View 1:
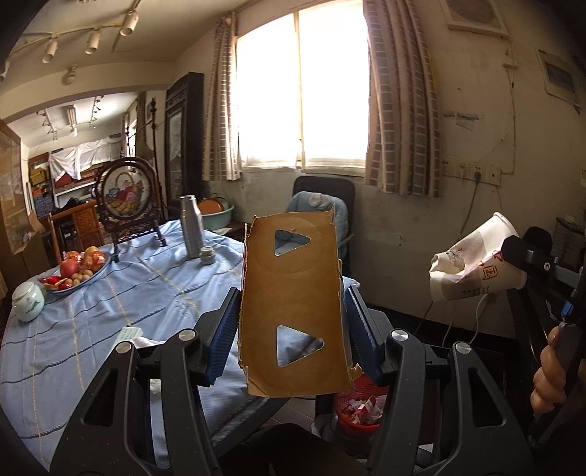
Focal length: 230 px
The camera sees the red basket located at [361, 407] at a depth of 50.7 centimeters.
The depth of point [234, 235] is 163.8 centimeters.
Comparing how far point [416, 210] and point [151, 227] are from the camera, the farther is point [416, 210].
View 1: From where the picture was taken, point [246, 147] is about 158.5 centimeters away.
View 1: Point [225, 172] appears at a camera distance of 153.3 centimeters.
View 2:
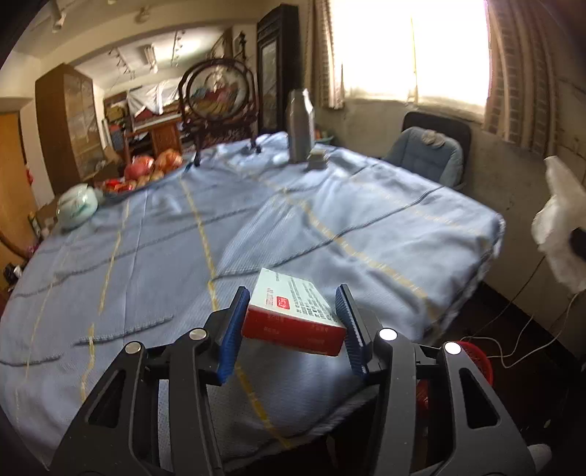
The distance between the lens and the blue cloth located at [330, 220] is 30.7 centimeters.
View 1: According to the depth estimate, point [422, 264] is 106.9 centimeters from the camera.
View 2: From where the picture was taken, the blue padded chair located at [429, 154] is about 88.9 centimeters away.
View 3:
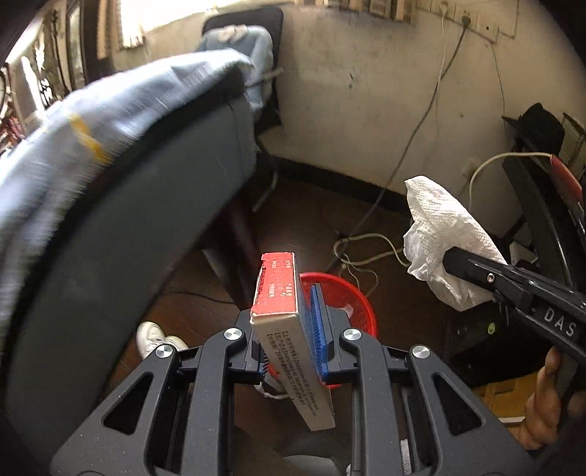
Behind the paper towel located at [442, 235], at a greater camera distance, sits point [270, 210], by 93.1 centimeters.
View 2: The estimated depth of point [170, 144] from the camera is 114.3 centimeters.
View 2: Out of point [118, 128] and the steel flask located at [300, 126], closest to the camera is the steel flask located at [300, 126].
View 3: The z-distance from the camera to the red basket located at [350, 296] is 39.5 centimeters.
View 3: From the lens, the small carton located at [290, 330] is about 6.8 centimeters away.
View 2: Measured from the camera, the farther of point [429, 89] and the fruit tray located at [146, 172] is point [429, 89].
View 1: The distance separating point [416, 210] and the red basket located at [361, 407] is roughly 91.3 centimeters.
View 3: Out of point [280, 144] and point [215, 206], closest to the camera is point [215, 206].
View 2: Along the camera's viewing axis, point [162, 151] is 113.5 centimeters out.
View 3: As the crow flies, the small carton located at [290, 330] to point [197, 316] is 81.1 centimeters.
